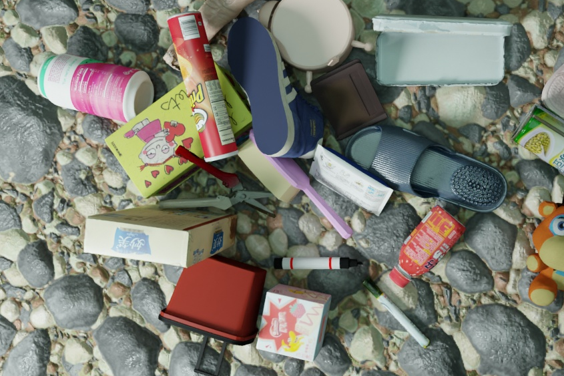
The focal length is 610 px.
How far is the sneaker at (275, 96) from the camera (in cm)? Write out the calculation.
Edge pixels: (250, 16), (299, 158)
Real size parallel to the image plane: about 23.5 cm
Size in the image = sqrt((299 - 250)^2 + (158 - 16)^2) = 150 px
Distance = focal length * real size / size in the image = 610 * 23.5 / 150 = 95.6 cm
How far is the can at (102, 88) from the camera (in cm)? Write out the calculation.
Edge pixels: (38, 75), (153, 101)
Real size parallel to the image plane: about 19.3 cm
Size in the image = sqrt((153 - 38)^2 + (101 - 75)^2) = 118 px
Distance = focal length * real size / size in the image = 610 * 19.3 / 118 = 99.8 cm
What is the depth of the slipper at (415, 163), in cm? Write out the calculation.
Edge pixels: (349, 138), (503, 200)
Real size parallel to the image plane: about 25.7 cm
Size in the image = sqrt((503 - 349)^2 + (200 - 138)^2) = 166 px
Distance = focal length * real size / size in the image = 610 * 25.7 / 166 = 94.4 cm
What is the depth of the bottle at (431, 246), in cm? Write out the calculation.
Edge pixels: (452, 216), (395, 284)
Real size parallel to the image plane: about 13.9 cm
Size in the image = sqrt((452 - 395)^2 + (284 - 216)^2) = 89 px
Distance = focal length * real size / size in the image = 610 * 13.9 / 89 = 95.3 cm
